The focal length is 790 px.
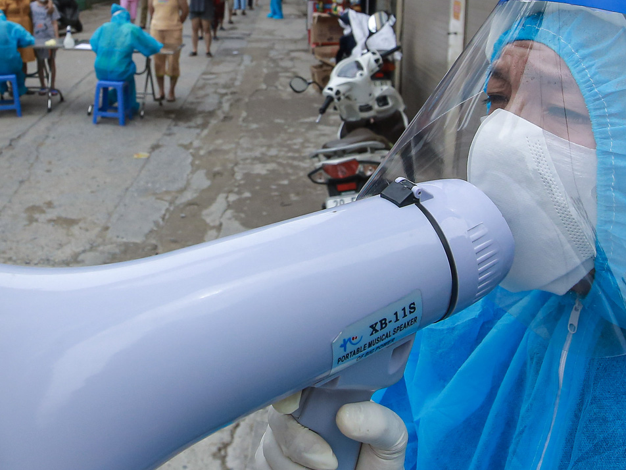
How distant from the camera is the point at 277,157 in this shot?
7475 millimetres

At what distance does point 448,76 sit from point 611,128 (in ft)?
1.12

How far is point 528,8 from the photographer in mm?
1099

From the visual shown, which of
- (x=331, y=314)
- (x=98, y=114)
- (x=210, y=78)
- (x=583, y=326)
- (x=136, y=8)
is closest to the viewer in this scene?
(x=331, y=314)

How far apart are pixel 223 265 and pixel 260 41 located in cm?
1717

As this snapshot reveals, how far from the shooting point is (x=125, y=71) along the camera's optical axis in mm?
8587

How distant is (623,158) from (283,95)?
395 inches

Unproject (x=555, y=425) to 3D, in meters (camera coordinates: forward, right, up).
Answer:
(1.06, 0.31, -0.25)

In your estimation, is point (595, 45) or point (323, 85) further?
point (323, 85)

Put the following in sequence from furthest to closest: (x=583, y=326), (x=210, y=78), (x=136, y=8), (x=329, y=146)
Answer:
(x=136, y=8) > (x=210, y=78) > (x=329, y=146) > (x=583, y=326)

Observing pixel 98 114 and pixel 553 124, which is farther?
pixel 98 114

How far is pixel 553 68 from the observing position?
1.02m

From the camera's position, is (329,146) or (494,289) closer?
(494,289)

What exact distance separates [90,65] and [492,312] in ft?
41.9

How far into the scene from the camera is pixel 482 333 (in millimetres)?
1330

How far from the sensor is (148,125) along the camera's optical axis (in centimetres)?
881

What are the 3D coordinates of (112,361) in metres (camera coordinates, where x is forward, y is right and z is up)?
(0.78, -0.20, -0.12)

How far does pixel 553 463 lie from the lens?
3.45 ft

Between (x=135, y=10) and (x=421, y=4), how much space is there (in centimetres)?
826

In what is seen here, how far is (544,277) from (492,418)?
0.95ft

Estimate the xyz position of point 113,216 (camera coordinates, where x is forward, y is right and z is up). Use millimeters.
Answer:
(5669, -1449, 133)

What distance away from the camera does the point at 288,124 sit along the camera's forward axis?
29.3 feet

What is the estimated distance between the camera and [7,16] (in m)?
11.4
